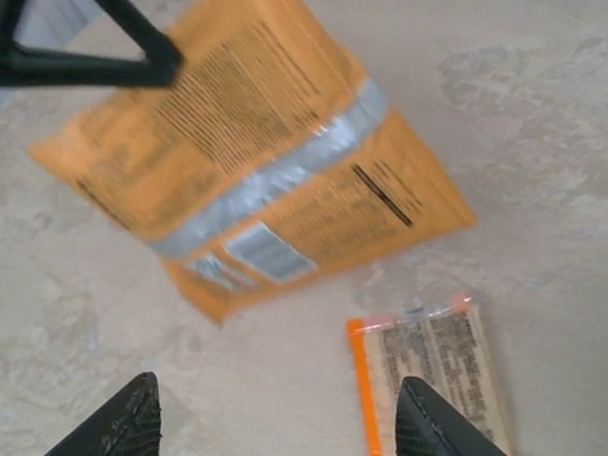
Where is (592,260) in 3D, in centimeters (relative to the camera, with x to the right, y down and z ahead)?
(17.4, 2.0, 32.9)

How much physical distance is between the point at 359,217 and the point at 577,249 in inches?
6.71

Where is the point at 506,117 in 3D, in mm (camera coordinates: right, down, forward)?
(153, -83, 407)

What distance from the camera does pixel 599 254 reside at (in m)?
0.330

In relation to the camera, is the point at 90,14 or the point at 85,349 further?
the point at 90,14

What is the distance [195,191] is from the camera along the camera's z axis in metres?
0.246

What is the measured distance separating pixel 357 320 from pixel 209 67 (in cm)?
19.2

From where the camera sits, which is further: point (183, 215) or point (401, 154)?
point (183, 215)

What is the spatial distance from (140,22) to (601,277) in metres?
0.290

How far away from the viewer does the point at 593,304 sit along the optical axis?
313mm

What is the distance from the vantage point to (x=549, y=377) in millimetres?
297

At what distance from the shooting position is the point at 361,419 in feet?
1.002

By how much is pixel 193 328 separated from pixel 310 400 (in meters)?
0.098

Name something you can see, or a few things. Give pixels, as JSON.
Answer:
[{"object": "small packet", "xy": [440, 389]}]

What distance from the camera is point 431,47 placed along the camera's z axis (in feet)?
1.547

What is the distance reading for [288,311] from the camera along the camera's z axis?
356 millimetres

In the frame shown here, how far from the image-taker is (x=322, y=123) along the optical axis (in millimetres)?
216

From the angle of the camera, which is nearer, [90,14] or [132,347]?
[132,347]
